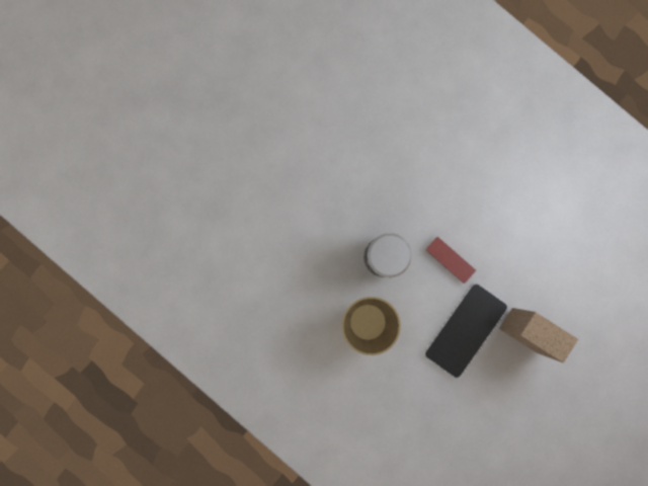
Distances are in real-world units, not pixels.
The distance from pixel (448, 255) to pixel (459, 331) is 124 mm.
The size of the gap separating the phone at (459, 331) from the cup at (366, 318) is 70 mm.
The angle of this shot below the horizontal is 88°.
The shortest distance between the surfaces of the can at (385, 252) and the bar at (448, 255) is 36 mm.
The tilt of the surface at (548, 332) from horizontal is 0°.
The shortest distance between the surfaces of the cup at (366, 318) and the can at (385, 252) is 32 mm.
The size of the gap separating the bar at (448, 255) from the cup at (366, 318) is 116 mm.
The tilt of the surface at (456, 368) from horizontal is 0°.
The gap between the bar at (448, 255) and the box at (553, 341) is 85 mm.
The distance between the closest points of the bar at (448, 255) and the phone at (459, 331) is 10 mm.
